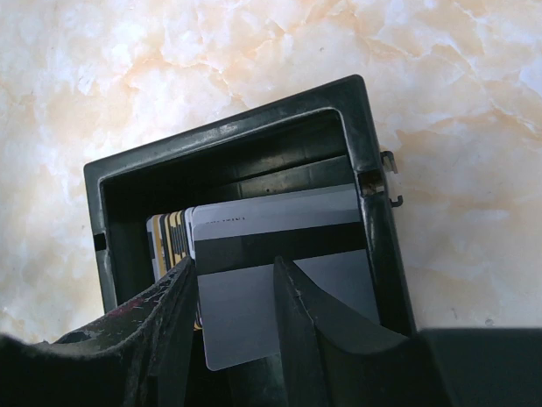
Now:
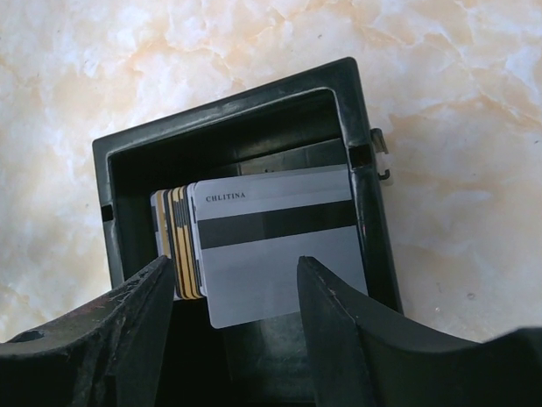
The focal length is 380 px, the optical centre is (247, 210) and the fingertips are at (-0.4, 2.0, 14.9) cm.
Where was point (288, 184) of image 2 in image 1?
[292, 207]
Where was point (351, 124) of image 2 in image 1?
[360, 147]
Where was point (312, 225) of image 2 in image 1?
[317, 249]
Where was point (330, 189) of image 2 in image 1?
[337, 209]
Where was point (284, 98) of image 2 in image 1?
[286, 119]
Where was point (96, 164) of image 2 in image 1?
[88, 190]
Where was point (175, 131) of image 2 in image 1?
[170, 154]
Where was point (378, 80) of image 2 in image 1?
[384, 94]
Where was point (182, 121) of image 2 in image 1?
[178, 144]
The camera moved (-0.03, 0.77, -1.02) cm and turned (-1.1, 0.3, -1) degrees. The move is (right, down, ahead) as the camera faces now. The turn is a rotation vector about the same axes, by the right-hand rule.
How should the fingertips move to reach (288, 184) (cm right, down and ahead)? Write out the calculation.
In image 1: (292, 207)
Lens distortion: small
With the camera's turn undone = (292, 207) rotated by (1.1, -0.3, 1) degrees = (290, 200)
Parallax in y = 200 − 184 = 16 px
Pixels from centre = 200 − 210 = -10 px
Depth = (focal length × move down − pixels from centre × move ahead) ÷ parallax = (380 × 0.77 − (-10) × (-1.02)) ÷ 16 = (292.6 − 10.2) ÷ 16 = 282.4 ÷ 16 = 17.6 cm
Right of the camera = (x − centre x) × depth ÷ focal length = (288 − 247) × 17.6 ÷ 380 = 1.9 cm
Down from the camera = (y − centre y) × depth ÷ focal length = (184 − 210) × 17.6 ÷ 380 = -1.2 cm
From the fingertips = (right, down, depth) − fingertips = (1.9, -1.2, 17.6) − (-0.4, 2.0, 14.9) = (2.3, -3.2, 2.7) cm
Between the fingers? no
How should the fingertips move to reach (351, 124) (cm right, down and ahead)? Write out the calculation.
In image 1: (360, 147)
Lens distortion: small
With the camera's turn undone = (360, 147) rotated by (1.1, -0.3, 1) degrees = (359, 142)
Parallax in y = 142 − 124 = 18 px
Pixels from centre = 142 − 210 = -68 px
Depth = (focal length × move down − pixels from centre × move ahead) ÷ parallax = (380 × 0.77 − (-68) × (-1.02)) ÷ 18 = (292.6 − 69.36) ÷ 18 = 223.24 ÷ 18 = 12.4 cm
Right of the camera = (x − centre x) × depth ÷ focal length = (351 − 247) × 12.4 ÷ 380 = 3.4 cm
Down from the camera = (y − centre y) × depth ÷ focal length = (124 − 210) × 12.4 ÷ 380 = -2.8 cm
From the fingertips = (right, down, depth) − fingertips = (3.4, -2.8, 12.4) − (-0.4, 2.0, 14.9) = (3.8, -4.8, -2.5) cm
Between the fingers? no
